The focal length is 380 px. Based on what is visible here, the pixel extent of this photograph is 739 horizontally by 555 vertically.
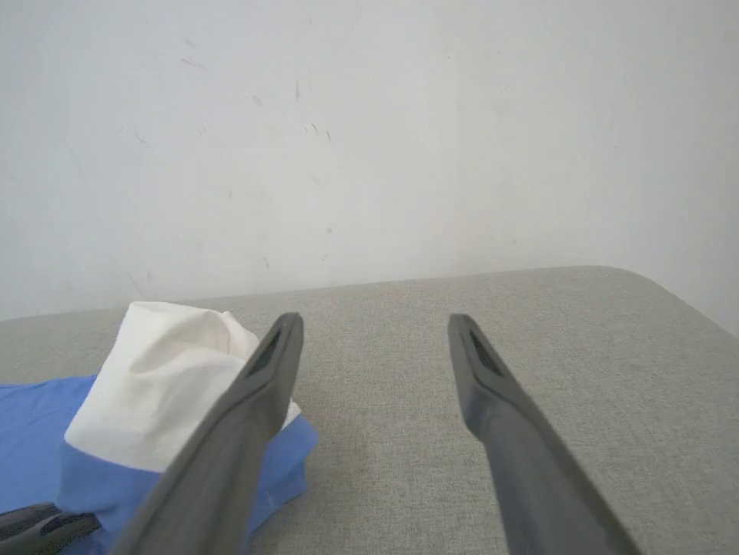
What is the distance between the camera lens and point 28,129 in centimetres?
60.1

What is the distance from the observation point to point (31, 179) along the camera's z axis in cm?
64.0

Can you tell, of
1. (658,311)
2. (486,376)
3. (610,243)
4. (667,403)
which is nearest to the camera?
(486,376)

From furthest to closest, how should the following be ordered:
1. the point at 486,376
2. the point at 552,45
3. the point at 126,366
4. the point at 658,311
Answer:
the point at 552,45 → the point at 658,311 → the point at 126,366 → the point at 486,376

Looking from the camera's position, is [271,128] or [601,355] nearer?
[601,355]

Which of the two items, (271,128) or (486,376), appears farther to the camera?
(271,128)

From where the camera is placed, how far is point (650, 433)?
255mm

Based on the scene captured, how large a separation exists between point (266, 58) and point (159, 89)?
0.171 m

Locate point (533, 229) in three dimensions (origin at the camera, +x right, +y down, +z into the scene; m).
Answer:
(0.279, -0.081, 0.635)

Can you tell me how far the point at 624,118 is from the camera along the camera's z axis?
547mm

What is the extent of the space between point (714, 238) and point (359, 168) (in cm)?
62.3

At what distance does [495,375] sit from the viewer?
8.2 cm

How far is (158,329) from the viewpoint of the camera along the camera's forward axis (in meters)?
0.189

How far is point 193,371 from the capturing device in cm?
18.7

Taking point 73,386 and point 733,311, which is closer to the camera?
point 73,386

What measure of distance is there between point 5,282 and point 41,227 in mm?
172

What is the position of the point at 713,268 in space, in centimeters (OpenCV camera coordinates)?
(62.1, -1.6, 65.3)

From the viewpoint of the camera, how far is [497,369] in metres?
0.085

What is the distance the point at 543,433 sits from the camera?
68 millimetres

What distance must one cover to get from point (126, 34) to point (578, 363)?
2.323 feet

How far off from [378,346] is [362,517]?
16.4 cm

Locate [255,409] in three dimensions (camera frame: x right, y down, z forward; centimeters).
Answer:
(-2.4, 2.8, 8.1)

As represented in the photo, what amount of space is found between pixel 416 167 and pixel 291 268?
0.929ft
